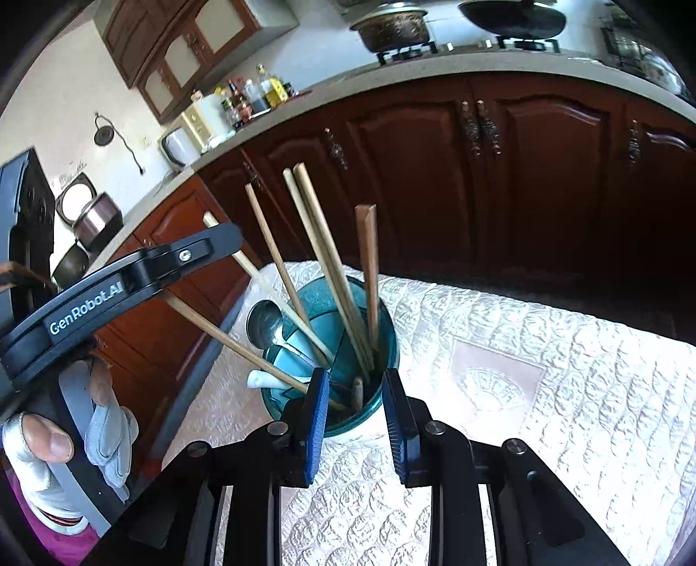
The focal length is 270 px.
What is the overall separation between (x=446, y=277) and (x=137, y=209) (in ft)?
5.239

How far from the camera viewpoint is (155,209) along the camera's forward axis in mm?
895

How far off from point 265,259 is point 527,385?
1.415 metres

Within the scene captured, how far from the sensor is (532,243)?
0.662 metres

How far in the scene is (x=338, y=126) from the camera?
638mm

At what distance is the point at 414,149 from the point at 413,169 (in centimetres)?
6.4

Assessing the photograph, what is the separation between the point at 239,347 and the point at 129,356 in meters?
1.161

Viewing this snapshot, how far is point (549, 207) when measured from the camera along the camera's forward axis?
1.774ft

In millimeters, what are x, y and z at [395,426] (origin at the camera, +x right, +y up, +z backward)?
(16, -41, -89)

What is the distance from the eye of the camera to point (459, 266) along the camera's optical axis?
0.892 metres

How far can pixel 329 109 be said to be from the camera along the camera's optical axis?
0.594 metres

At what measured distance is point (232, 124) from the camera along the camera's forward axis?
1.018m

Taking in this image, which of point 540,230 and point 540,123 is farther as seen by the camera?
point 540,230

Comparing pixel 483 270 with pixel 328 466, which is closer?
pixel 328 466

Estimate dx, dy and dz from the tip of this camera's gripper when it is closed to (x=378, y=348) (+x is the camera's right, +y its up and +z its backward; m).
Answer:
(0.022, 0.005, -0.083)

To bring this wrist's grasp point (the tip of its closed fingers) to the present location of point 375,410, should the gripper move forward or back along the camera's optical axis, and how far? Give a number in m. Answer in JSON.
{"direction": "forward", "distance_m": 0.039}

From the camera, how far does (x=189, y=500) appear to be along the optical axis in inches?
1.77

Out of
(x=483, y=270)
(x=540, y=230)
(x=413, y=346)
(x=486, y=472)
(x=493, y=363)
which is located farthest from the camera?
(x=483, y=270)

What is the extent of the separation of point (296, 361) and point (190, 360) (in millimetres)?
1234

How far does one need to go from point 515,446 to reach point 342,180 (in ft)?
2.859

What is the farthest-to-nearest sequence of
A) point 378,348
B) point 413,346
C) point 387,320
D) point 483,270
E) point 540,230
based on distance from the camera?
point 483,270
point 540,230
point 413,346
point 378,348
point 387,320

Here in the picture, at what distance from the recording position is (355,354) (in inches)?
9.57

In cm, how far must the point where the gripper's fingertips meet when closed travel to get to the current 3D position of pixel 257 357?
10.0

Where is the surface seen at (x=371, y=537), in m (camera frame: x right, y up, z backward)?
(0.021, -0.222, -0.191)

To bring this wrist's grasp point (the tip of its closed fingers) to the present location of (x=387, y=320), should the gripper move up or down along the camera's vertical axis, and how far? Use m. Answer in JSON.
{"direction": "up", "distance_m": 0.029}

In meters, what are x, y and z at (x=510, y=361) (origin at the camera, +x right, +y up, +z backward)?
(0.156, -0.051, -0.225)

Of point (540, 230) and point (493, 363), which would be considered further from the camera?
point (540, 230)
